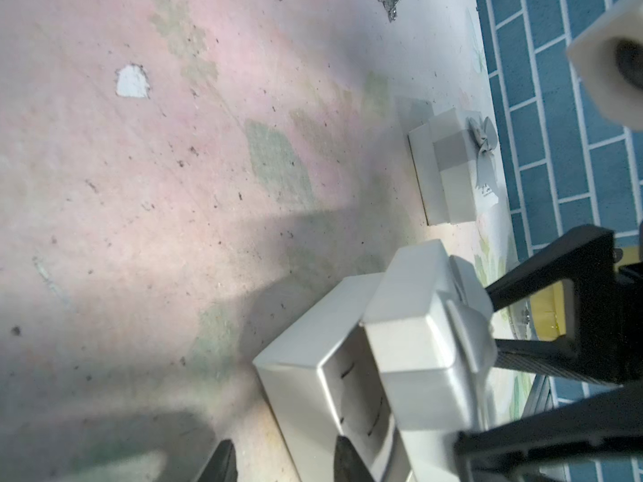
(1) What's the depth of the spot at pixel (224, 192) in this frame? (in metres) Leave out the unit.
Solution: 0.111
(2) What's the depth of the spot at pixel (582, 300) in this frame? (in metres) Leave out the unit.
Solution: 0.130
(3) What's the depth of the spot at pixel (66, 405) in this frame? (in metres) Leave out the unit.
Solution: 0.064
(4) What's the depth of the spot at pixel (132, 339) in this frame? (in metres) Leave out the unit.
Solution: 0.078
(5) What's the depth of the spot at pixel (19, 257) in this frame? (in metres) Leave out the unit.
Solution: 0.063
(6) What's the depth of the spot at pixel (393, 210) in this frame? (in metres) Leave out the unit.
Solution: 0.212
